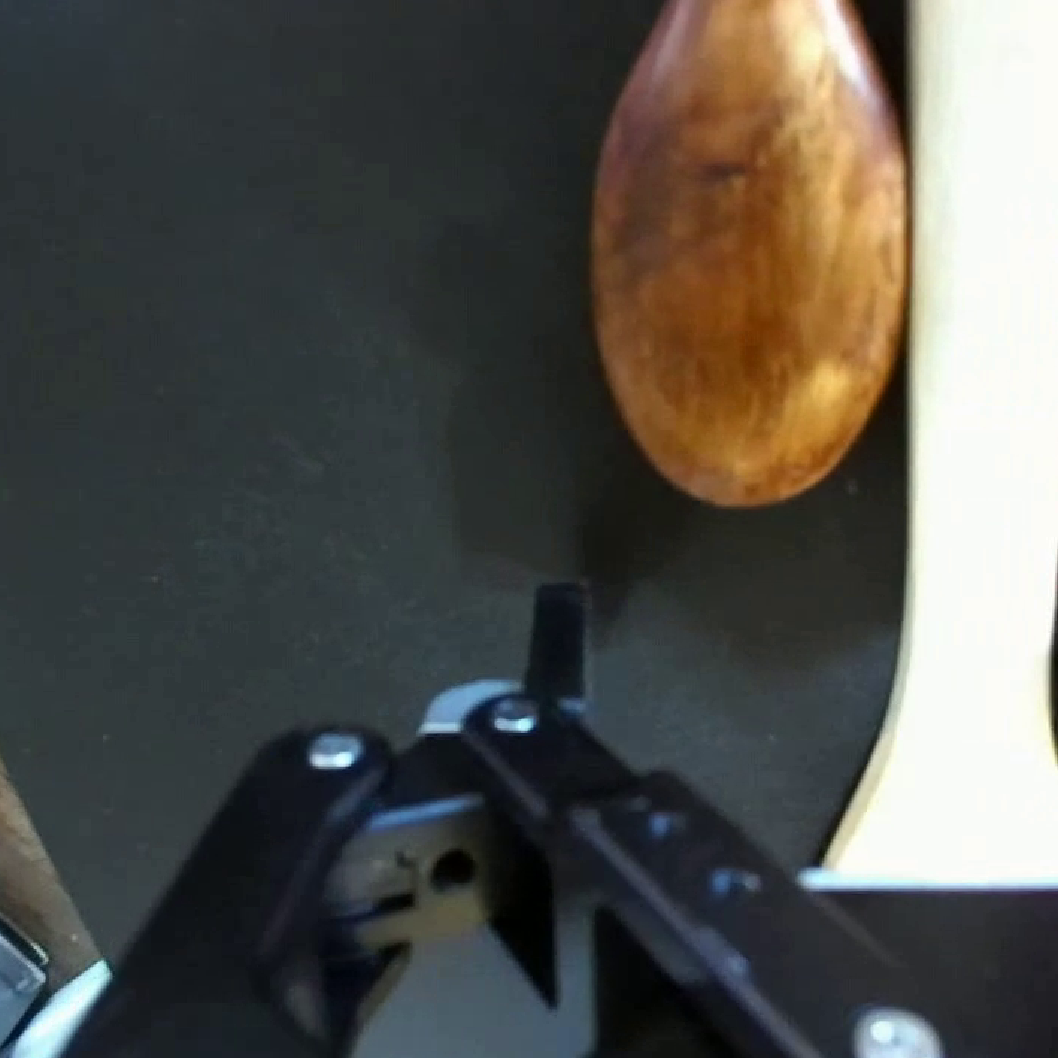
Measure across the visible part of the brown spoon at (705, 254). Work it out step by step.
Real size ≈ 3.8 cm
Endpoints: (591, 254), (908, 254)
Size in the image = 908 − 591 = 317 px
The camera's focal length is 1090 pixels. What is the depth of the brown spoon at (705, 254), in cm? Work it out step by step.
Distance from the camera = focal length × real size ÷ size in the image = 1090 × 3.8 ÷ 317 = 13.1 cm
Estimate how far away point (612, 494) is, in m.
0.163
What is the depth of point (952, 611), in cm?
15.4
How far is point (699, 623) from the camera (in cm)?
17.0
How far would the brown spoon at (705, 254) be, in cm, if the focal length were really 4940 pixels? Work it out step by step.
Distance from the camera = focal length × real size ÷ size in the image = 4940 × 3.8 ÷ 317 = 59.2 cm
